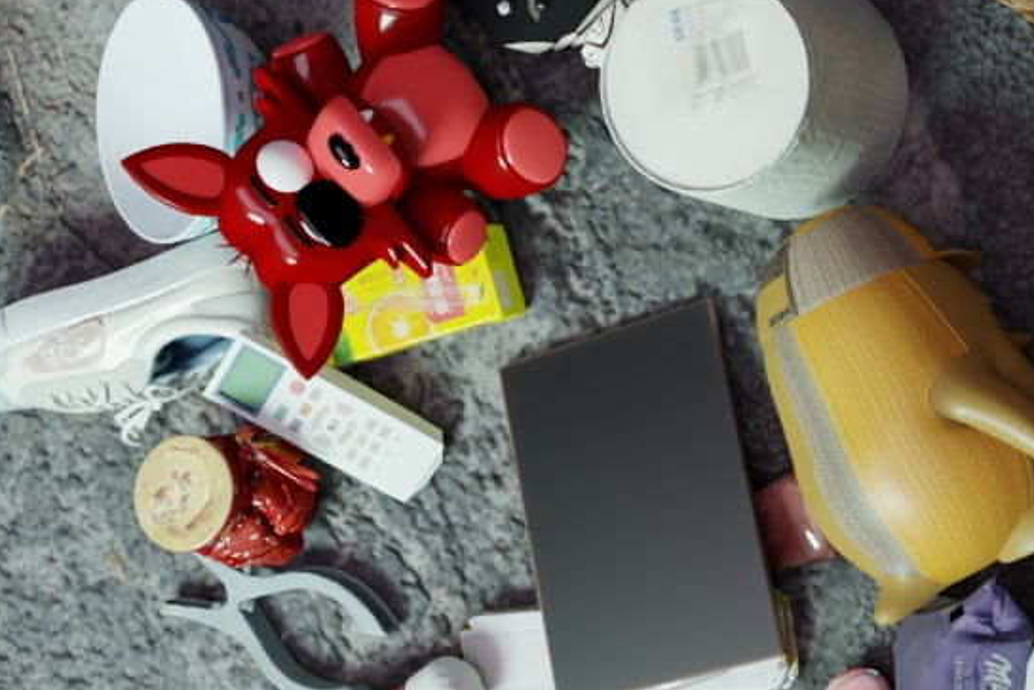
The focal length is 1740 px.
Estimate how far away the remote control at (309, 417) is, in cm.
105.6
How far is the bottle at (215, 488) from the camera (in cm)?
106.7
